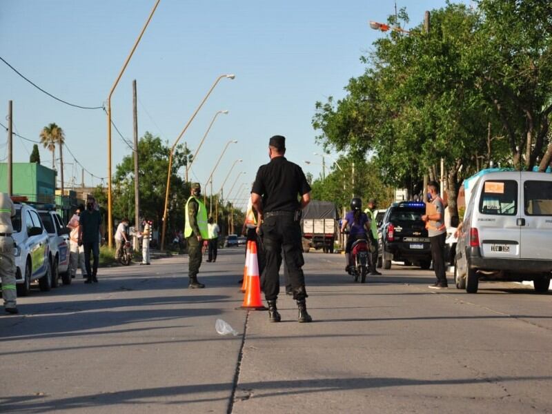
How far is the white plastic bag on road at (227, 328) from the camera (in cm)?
1054.7
